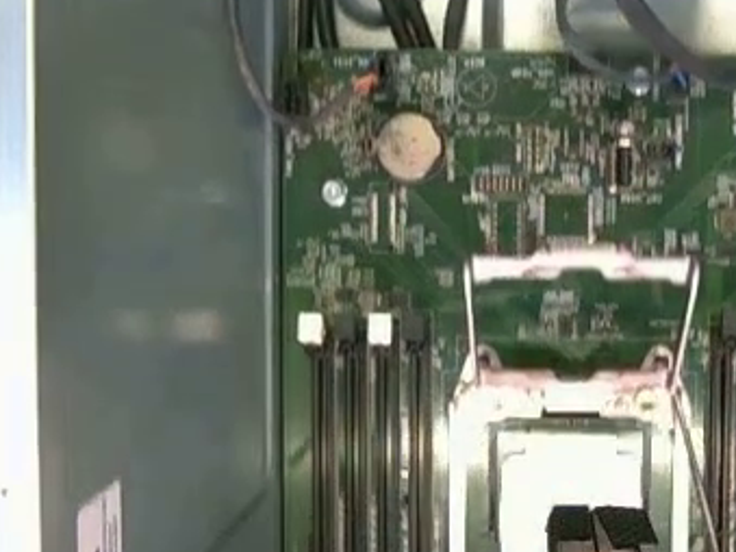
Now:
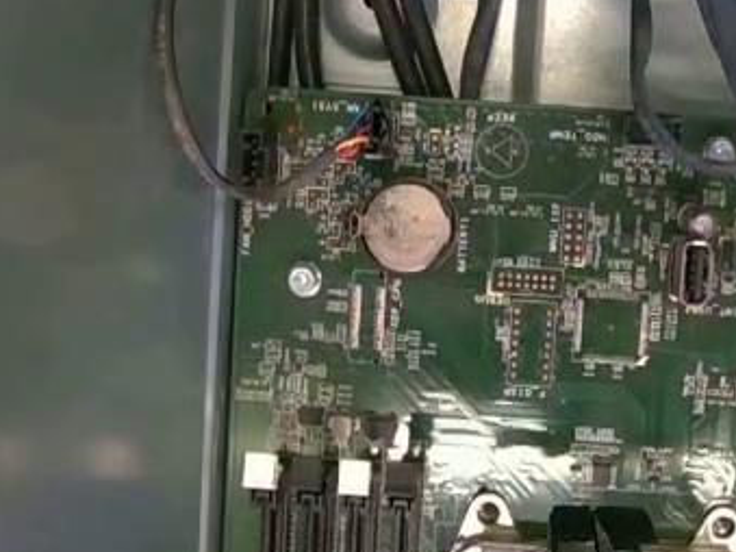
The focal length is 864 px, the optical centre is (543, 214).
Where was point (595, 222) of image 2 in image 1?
[549, 136]
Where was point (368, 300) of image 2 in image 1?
[382, 205]
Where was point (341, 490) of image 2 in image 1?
[371, 341]
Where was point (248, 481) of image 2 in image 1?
[302, 336]
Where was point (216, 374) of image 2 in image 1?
[272, 265]
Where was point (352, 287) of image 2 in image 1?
[370, 196]
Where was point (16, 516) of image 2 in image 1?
[165, 312]
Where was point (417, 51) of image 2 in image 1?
[409, 17]
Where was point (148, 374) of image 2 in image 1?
[231, 249]
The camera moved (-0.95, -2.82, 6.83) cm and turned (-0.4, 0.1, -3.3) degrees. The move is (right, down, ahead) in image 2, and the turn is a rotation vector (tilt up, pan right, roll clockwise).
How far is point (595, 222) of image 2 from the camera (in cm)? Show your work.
Same point in image 1: (549, 136)
Lens distortion: small
With the camera's turn undone = (549, 136) rotated by (0.4, -0.1, 3.3) degrees = (552, 130)
Disparity in y = 130 - 222 = -92 px
Pixels from centre = 130 - 214 = -84 px
Depth = (focal length · move down - pixels from centre · move ahead) / disparity = (864 · (-2.82) - (-84) · 6.83) / (-92) = (-2436.48 - (-573.72)) / (-92) = -1862.76 / (-92) = 20.2 cm
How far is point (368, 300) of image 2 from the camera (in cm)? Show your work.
Same point in image 1: (382, 205)
Lens distortion: small
With the camera's turn undone = (382, 205) rotated by (0.4, -0.1, 3.3) degrees = (381, 190)
Disparity in y = 190 - 300 = -110 px
Pixels from centre = 190 - 214 = -24 px
Depth = (focal length · move down - pixels from centre · move ahead) / disparity = (864 · (-2.82) - (-24) · 6.83) / (-110) = (-2436.48 - (-163.92)) / (-110) = -2272.56 / (-110) = 20.7 cm
